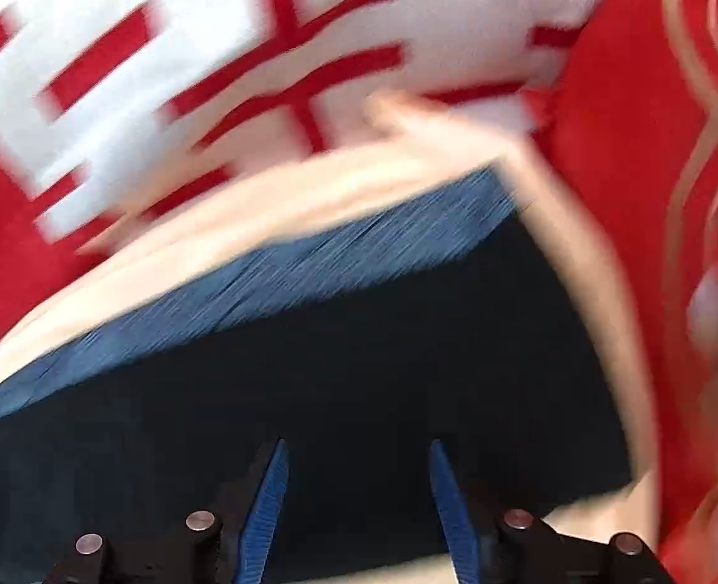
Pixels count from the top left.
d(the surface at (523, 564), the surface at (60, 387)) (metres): 0.333
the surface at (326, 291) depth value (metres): 0.207
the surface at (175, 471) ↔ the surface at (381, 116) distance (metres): 0.232
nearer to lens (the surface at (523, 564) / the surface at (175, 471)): surface at (523, 564)
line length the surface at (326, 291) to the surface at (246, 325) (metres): 0.050
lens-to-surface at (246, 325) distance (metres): 0.213
